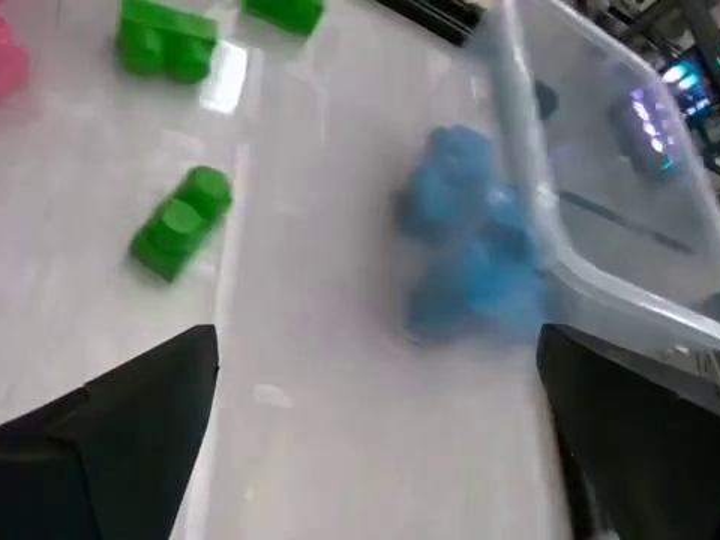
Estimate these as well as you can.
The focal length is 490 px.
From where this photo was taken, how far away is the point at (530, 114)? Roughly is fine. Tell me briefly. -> In this image, the depth of the point at (530, 114) is roughly 27 centimetres.
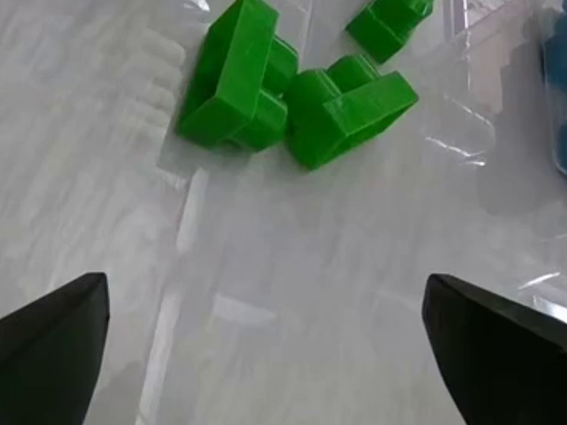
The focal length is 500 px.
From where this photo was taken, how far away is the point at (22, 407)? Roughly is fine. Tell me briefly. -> In this image, the depth of the point at (22, 407) is roughly 6 centimetres.
